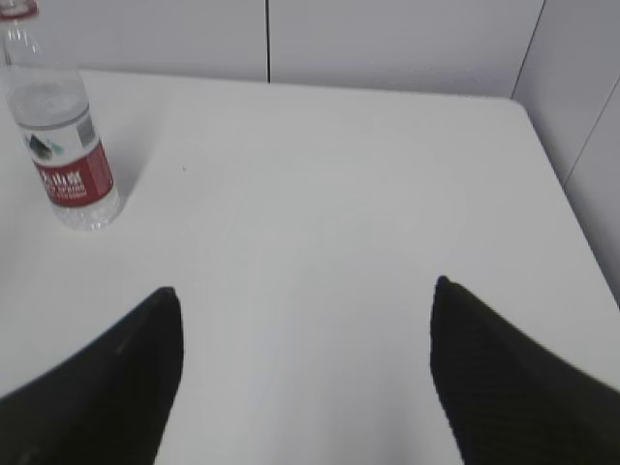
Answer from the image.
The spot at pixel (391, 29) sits 679 mm from the camera.
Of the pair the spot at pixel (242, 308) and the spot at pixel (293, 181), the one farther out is the spot at pixel (293, 181).
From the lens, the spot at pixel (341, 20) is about 669 mm away.
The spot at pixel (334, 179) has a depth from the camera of 562 mm.
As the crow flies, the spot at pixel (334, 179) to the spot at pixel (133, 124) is 279 mm.
